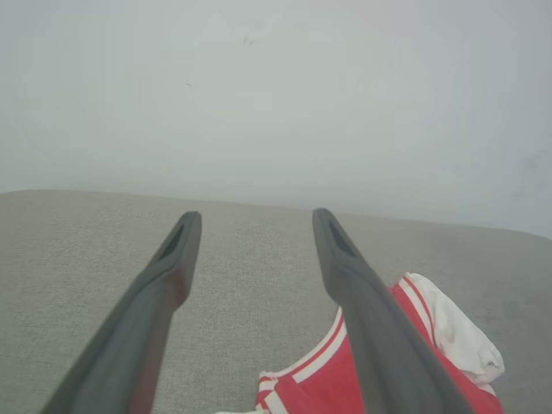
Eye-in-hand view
Input: Between the point at <398, 223> and the point at <526, 94>, how much farther out is the latter (centimetres)? Tell me briefly.
Output: by 10.0 cm
Input: Report the point-to-point distance between the point at <526, 94> and the point at <298, 314>. Give it in centimetres. Tell me briefly.
Output: About 72.3 cm apart.
Input: The point at <50, 159> from the point at <398, 223>, distance (centimetres)? Tell me briefly.
Output: Somewhere around 72.1 cm.
Input: How much distance separates the camera from the point at <200, 84> (centimetres)? Answer in a sentence.
Output: It's roughly 53.9 cm from the lens.
